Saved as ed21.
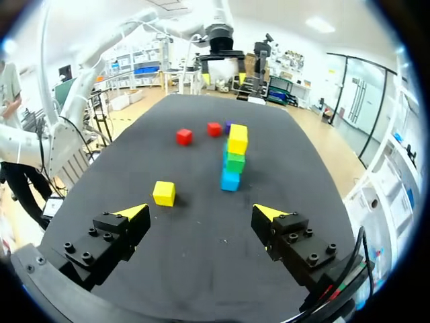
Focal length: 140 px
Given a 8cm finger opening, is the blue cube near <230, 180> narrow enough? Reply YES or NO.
YES
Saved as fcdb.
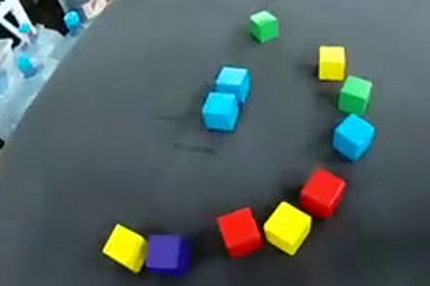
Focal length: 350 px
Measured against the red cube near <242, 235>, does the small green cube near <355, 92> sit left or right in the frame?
right
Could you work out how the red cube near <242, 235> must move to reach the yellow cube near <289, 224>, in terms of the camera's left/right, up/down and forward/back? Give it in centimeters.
4.0cm right, 1.0cm up, 0.2cm forward
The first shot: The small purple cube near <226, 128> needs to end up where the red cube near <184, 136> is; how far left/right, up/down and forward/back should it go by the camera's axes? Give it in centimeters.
11.6cm left, 3.6cm down, 7.5cm back
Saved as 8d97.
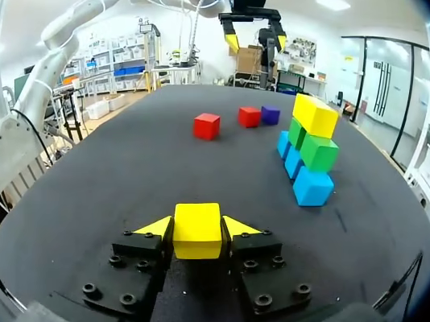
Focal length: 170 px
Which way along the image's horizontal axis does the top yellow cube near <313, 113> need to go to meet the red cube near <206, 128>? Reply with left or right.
left
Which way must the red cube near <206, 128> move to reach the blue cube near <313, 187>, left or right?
right
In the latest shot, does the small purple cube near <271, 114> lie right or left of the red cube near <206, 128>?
right
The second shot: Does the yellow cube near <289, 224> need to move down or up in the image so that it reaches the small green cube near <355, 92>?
up
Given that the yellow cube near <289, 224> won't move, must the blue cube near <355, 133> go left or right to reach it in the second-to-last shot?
left
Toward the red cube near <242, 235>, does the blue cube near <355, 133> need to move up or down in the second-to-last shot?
down
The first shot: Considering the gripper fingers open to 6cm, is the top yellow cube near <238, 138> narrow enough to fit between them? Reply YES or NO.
YES
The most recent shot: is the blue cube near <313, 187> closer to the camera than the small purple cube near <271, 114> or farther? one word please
closer
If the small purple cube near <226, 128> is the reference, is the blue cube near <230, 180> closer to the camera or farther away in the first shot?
closer
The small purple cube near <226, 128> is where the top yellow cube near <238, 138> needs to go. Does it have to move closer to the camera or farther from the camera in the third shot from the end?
farther
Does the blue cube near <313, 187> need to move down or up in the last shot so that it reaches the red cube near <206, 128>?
up
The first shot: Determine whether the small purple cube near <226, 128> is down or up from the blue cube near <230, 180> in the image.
up
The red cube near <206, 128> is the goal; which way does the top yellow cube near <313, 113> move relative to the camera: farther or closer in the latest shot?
farther
